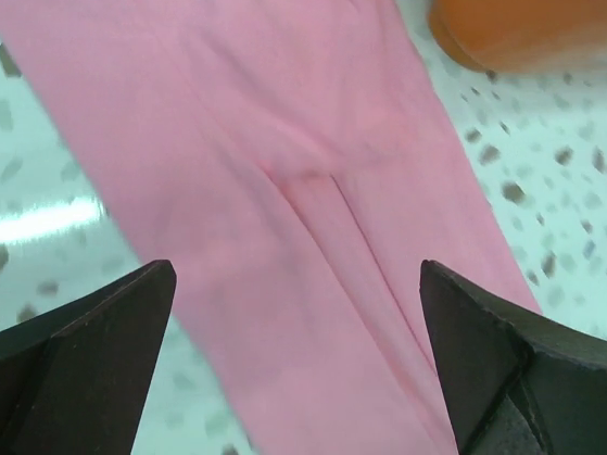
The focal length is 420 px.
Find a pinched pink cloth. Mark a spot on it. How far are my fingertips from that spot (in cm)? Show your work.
Where the fingertips would meet: pixel (295, 267), depth ≈ 14.8 cm
Pinched pink cloth: pixel (232, 83), depth ≈ 27.4 cm
Ahead = object depth - fingertip depth = 27.4 - 14.8 = 12.6 cm
Right of the fingertips ≈ -4.7 cm
Down from the fingertips ≈ -9.9 cm
Distance = √(ahead² + right² + down²) = √(12.6² + (-4.7)² + (-9.9)²) = 16.7 cm
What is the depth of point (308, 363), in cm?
28.8
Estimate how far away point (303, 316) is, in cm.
28.7
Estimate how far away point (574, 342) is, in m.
0.08
